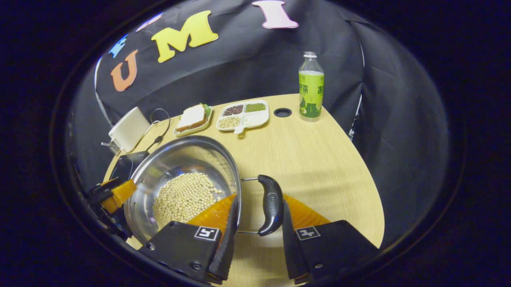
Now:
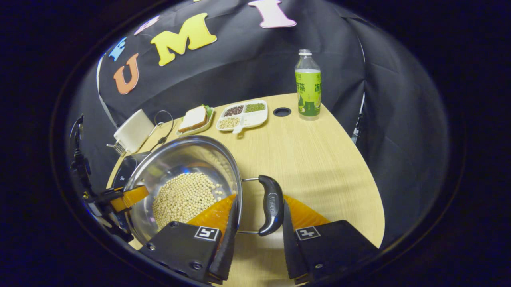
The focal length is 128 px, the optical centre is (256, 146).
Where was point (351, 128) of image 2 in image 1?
[347, 130]
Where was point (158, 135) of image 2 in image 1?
[154, 134]
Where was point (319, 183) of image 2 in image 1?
[321, 183]
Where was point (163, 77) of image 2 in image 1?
[161, 74]
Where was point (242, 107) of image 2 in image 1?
[242, 106]
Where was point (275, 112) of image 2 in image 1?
[276, 112]
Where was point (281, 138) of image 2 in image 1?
[282, 139]
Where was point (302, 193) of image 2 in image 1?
[301, 193]
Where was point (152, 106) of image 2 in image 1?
[148, 104]
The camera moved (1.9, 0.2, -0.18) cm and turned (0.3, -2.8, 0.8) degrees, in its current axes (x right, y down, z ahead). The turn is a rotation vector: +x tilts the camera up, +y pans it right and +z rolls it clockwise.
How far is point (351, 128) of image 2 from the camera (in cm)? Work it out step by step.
Match in image 1: (347, 130)
Lens distortion: too large to triangulate
Estimated depth ≈ 73.6 cm
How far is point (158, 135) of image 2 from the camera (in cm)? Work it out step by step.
Match in image 1: (154, 134)
Lens distortion: too large to triangulate
Estimated depth ≈ 49.8 cm
